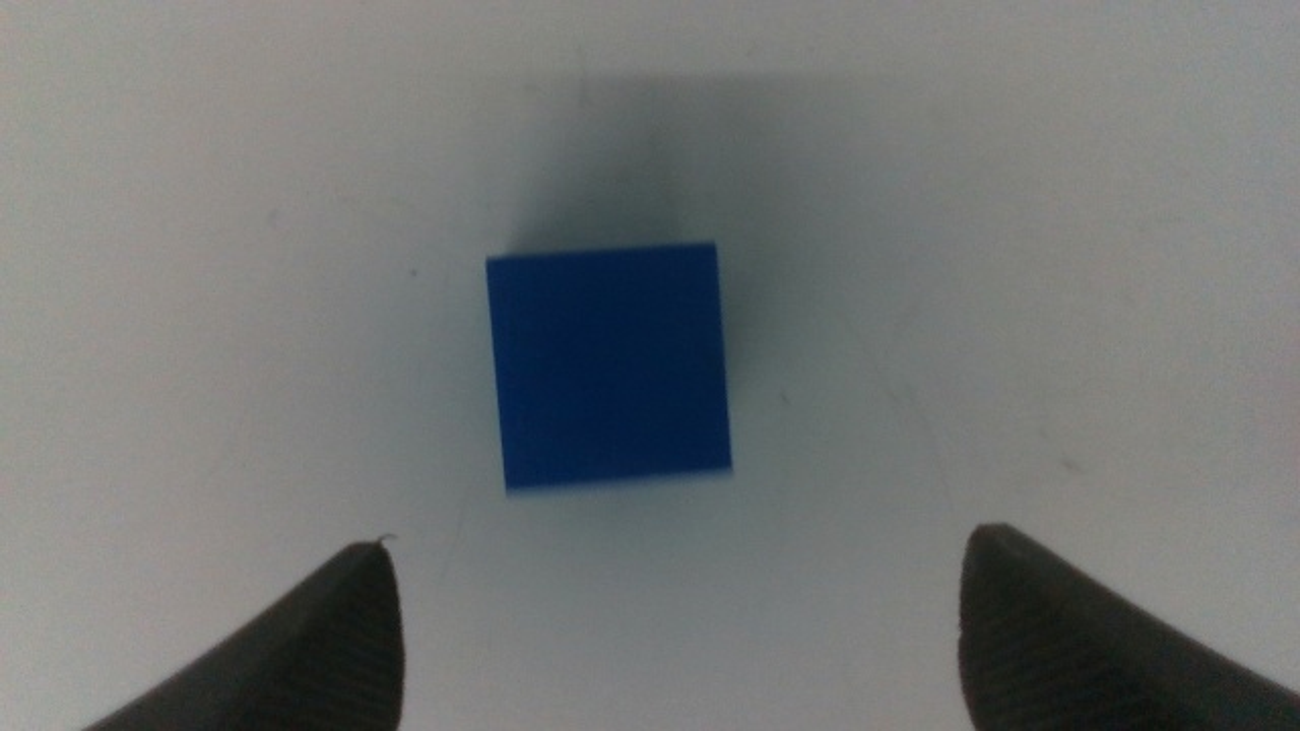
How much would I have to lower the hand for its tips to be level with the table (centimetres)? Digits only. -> 13.0
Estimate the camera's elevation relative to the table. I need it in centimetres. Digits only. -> 24.5
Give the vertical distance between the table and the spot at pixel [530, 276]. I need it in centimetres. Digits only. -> 5.0
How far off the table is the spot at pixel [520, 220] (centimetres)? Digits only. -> 0.0
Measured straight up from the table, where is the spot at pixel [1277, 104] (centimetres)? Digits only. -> 0.0
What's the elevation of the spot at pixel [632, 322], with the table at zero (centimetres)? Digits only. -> 5.1
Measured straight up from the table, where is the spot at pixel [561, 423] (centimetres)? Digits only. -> 5.3
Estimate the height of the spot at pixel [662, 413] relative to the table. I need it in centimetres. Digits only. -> 5.3
